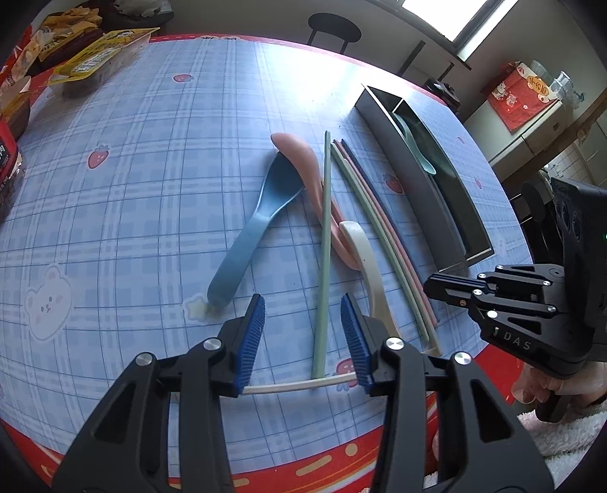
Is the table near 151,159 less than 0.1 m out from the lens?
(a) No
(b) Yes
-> a
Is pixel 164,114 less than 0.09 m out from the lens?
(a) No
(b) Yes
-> a
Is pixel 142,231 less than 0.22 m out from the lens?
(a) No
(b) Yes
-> b
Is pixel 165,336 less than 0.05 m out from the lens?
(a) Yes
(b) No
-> b
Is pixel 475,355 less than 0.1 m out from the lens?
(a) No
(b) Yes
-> a
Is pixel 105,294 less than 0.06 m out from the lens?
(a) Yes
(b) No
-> b
